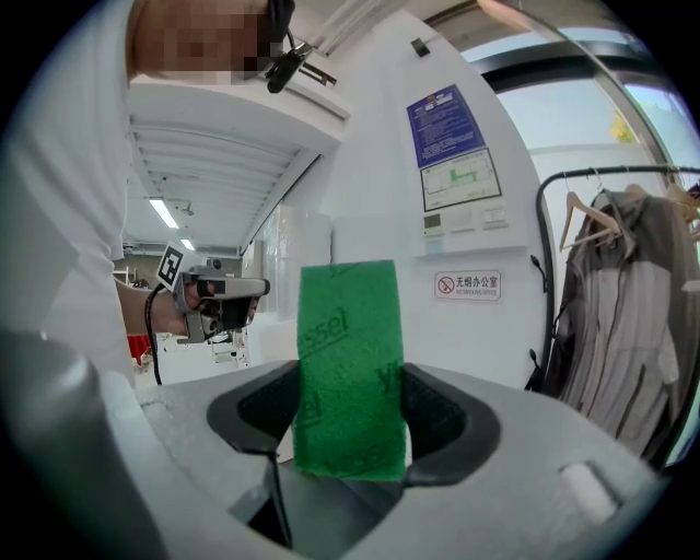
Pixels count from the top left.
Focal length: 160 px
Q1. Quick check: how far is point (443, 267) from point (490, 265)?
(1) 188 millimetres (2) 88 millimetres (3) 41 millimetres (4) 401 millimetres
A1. (1)

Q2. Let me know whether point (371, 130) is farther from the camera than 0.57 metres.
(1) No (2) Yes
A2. (2)

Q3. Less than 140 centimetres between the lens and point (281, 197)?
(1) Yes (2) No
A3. (2)

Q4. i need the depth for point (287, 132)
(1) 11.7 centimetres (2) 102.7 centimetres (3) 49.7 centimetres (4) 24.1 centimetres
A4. (2)

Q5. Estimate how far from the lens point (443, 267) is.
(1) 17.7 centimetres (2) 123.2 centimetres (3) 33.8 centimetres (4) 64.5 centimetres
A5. (4)

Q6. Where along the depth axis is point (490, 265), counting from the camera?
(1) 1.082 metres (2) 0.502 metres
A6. (2)

